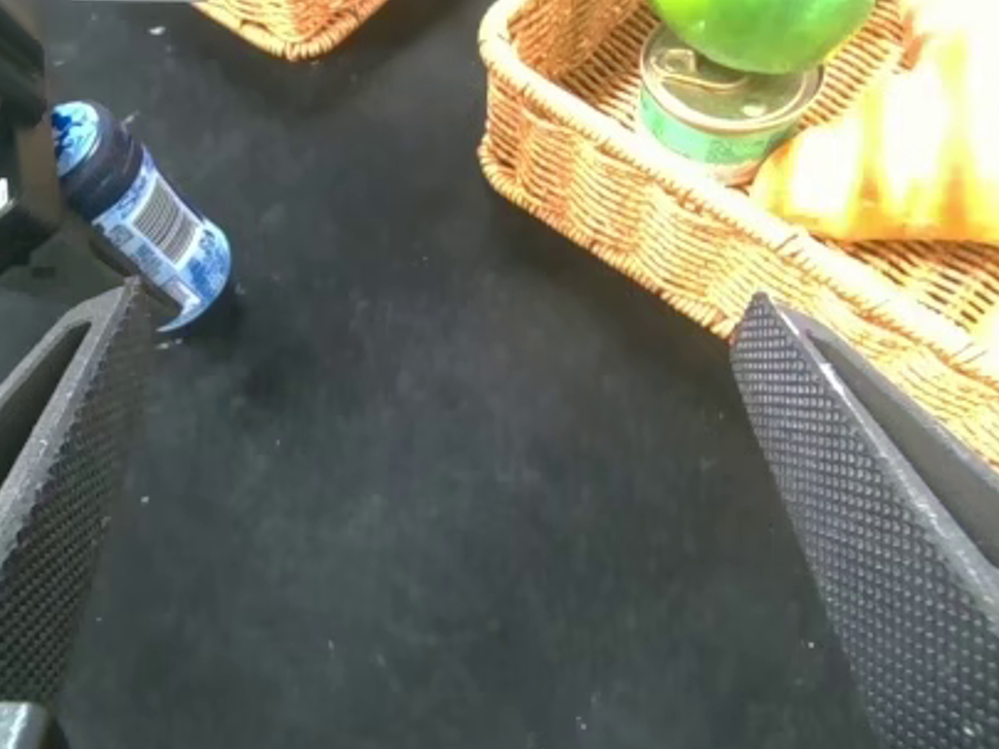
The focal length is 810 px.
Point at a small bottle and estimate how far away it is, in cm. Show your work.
Location: (122, 196)
Opposite edges: (62, 107), (212, 307)
Span in pixels = sqrt((212 - 62)^2 + (307 - 107)^2) = 250 px
Physical span ≈ 8.4 cm
Depth = focal length * physical span / span in pixels = 810 * 8.4 / 250 = 27.2 cm
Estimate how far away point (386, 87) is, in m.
0.37
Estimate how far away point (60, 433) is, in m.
0.10
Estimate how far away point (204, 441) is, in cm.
30.1
